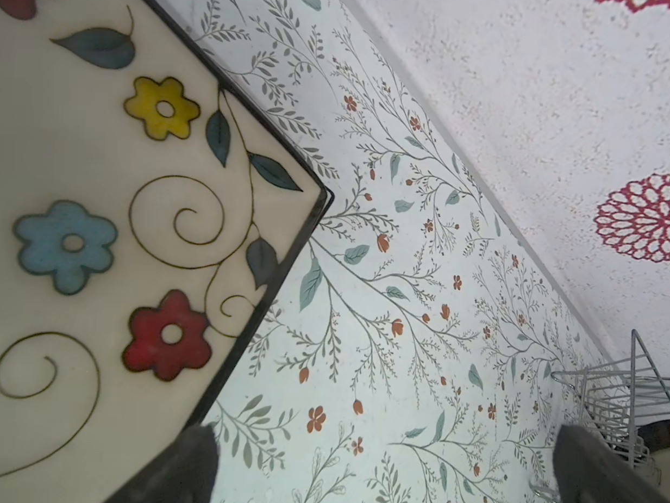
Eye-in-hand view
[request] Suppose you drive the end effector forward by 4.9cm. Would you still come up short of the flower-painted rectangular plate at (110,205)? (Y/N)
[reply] Y.
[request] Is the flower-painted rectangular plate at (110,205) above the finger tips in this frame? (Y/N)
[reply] Y.
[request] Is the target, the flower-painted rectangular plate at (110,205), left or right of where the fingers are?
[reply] left
